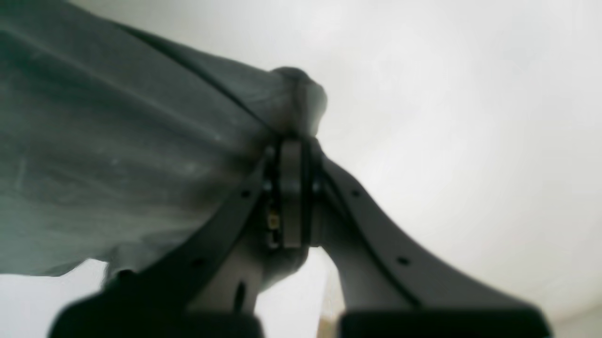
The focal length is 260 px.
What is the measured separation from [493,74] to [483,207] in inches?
9.49

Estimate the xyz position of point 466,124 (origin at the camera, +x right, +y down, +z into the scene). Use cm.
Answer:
(23.1, -6.3, 35.9)

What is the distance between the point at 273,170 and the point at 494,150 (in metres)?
0.414

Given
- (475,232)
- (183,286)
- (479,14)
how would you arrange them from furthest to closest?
(475,232) → (479,14) → (183,286)

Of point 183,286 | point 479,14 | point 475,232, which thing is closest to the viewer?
point 183,286

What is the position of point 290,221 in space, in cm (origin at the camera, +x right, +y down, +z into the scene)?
(-0.4, 2.0, 9.8)

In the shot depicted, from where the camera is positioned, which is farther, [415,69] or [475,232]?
[475,232]

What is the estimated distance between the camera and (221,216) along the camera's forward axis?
0.246 feet

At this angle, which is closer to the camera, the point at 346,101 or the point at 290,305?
the point at 346,101

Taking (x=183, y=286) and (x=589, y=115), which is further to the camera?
(x=589, y=115)

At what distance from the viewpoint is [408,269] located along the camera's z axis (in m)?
0.056

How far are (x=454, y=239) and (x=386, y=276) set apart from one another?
1.747 feet

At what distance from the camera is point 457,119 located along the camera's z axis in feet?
1.165

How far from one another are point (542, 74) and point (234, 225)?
1.399 feet

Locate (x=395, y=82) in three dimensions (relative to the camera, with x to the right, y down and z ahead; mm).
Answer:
(116, -107, 318)

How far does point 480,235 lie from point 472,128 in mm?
247

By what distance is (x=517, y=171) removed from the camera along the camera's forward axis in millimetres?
403

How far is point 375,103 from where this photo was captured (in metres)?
0.335

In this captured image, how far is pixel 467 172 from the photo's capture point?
40.7 cm

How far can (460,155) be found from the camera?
0.388m

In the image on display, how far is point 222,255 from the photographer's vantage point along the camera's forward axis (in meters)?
0.060

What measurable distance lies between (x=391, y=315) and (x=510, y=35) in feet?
1.236

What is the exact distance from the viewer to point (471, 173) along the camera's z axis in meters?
0.409
